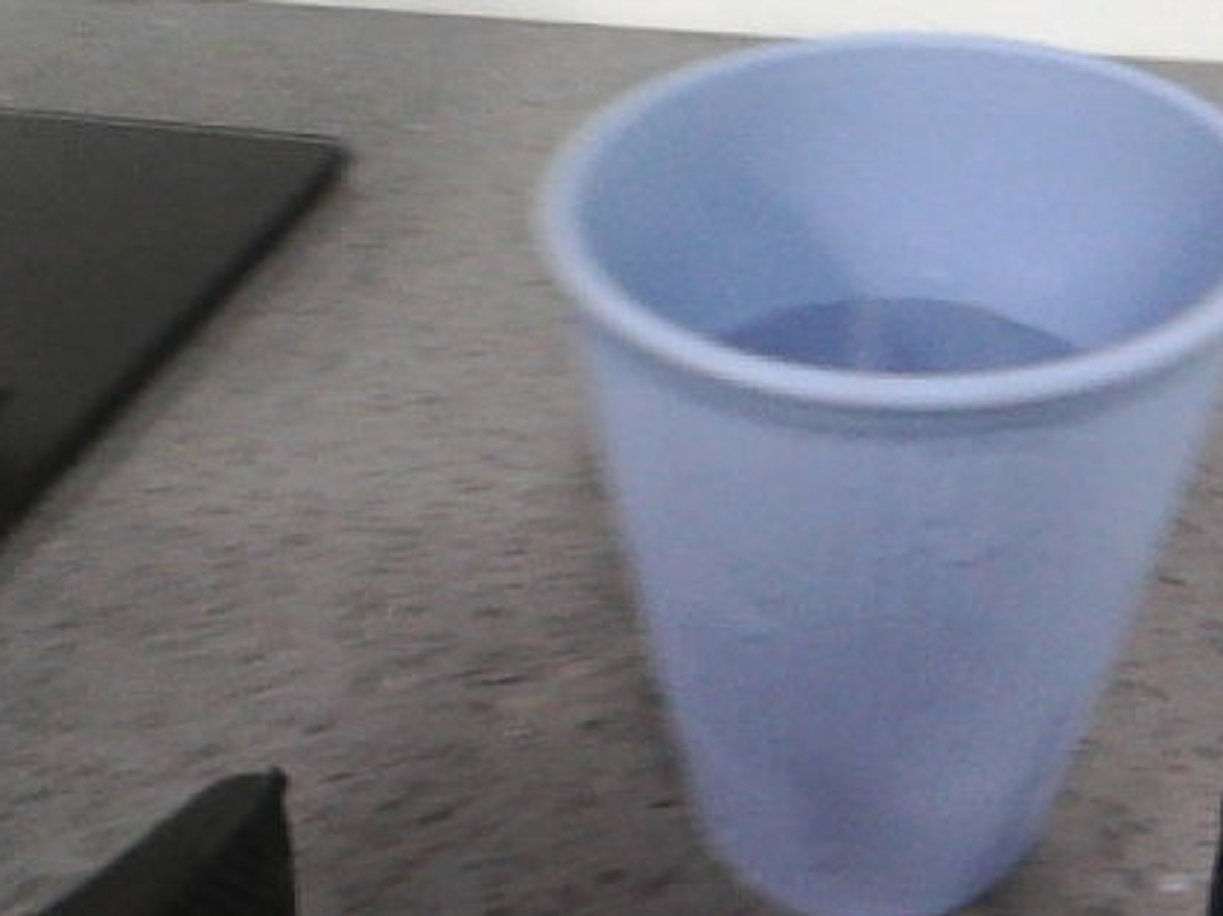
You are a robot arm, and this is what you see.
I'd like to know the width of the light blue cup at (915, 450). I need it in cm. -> 7.4 centimetres
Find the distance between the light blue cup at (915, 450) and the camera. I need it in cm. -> 13.6 centimetres
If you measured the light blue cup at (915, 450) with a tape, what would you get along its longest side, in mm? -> 107 millimetres
